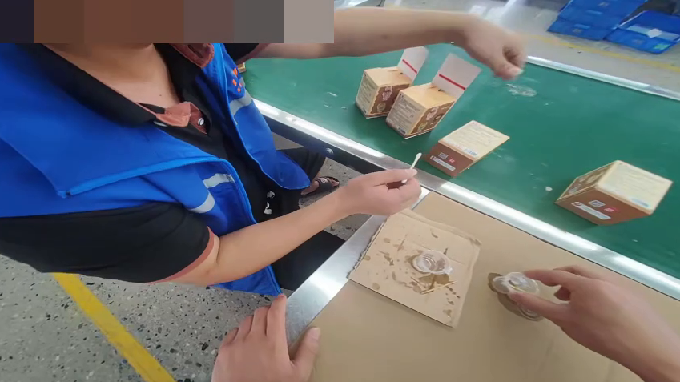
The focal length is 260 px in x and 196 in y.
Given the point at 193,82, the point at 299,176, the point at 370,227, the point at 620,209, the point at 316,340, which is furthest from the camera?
the point at 299,176

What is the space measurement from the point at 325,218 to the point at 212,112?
0.228m

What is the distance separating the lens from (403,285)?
378 millimetres

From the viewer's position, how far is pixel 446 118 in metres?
0.610

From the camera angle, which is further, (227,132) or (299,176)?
(299,176)

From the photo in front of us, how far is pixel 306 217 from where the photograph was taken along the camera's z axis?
341mm

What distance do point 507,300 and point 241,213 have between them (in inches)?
15.68

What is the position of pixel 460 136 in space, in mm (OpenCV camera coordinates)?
(203, -125, 484)

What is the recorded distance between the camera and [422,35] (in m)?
0.397

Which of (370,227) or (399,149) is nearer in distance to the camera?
(370,227)

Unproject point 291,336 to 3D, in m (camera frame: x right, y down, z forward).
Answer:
(-0.062, 0.238, 0.318)

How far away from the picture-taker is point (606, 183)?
1.533ft

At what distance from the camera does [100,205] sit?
0.507 feet

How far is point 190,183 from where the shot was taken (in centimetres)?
22.7

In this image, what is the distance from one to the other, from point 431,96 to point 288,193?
38.2 cm

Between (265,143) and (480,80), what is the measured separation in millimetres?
614

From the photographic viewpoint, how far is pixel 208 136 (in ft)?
0.912

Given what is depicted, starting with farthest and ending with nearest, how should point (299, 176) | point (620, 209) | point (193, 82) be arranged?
point (299, 176)
point (620, 209)
point (193, 82)

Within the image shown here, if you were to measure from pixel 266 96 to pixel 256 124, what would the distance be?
252 mm

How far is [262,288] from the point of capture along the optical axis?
51.9cm

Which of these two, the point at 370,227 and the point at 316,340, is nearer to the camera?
the point at 316,340

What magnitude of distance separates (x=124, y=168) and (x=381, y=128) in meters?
0.500

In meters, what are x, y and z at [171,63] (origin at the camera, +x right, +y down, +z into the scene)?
(-0.166, -0.168, 0.223)
